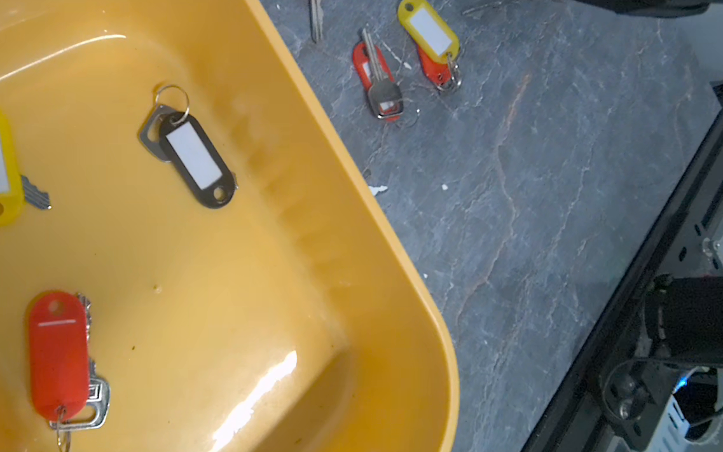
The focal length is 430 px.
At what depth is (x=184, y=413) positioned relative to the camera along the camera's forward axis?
0.181 meters

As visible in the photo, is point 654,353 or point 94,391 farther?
point 654,353

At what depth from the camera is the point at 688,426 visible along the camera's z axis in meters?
0.408

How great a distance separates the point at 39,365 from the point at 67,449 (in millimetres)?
35

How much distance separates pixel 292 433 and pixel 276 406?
0.053 feet

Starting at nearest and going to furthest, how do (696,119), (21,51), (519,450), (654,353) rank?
(21,51), (519,450), (654,353), (696,119)

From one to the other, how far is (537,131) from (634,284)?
0.472 feet

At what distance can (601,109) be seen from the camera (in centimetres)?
41.6

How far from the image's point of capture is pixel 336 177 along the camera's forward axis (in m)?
0.183

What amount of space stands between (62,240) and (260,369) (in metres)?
0.109

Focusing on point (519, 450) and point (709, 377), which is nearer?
point (519, 450)

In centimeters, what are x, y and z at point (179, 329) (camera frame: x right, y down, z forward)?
(-8.6, 4.6, 18.5)

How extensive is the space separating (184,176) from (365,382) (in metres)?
0.136

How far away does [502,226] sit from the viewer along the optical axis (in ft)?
1.073

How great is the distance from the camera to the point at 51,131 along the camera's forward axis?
164 millimetres

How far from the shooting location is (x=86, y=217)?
16.8 cm

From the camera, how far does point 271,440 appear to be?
0.205 metres

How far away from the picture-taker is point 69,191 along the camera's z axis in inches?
6.49

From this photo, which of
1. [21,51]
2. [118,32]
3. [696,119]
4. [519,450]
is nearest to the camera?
[21,51]

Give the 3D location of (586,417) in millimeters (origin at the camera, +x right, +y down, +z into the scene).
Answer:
(153, 129, 343)

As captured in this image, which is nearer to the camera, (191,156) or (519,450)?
(191,156)

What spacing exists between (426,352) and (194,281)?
11.1cm

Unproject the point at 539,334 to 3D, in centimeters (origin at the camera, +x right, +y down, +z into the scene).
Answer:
(11.9, 7.2, 33.3)
